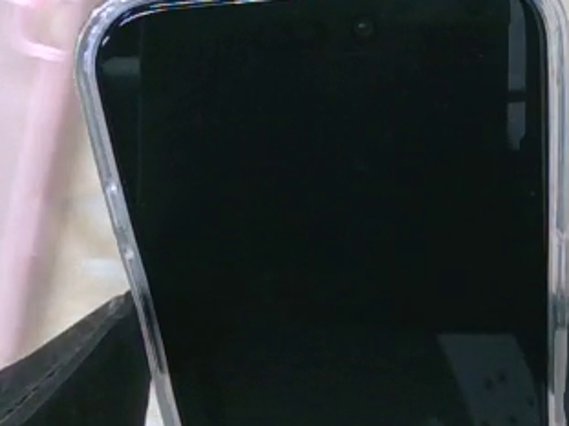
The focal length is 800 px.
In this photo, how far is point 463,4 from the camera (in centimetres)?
11.4

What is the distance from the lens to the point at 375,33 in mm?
117

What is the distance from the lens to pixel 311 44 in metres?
0.118

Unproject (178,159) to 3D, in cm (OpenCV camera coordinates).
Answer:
(-1.6, -0.8, 12.6)

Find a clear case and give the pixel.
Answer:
[344, 302]

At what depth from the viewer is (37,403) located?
96 mm

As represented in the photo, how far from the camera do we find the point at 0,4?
0.273m

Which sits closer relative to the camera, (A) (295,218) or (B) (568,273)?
(A) (295,218)

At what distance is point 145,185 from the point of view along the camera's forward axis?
0.129 m

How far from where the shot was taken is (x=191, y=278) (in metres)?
0.134

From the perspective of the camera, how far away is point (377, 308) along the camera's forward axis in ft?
0.428

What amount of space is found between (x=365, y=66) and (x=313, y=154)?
1.6cm

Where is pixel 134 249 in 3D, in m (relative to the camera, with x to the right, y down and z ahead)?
(-0.024, 0.006, 0.133)

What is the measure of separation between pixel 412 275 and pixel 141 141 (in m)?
0.048

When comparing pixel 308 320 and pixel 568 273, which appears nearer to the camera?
pixel 308 320

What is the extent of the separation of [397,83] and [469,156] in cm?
1.6

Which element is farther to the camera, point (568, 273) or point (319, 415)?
point (568, 273)

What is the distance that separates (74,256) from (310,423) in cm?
14.5
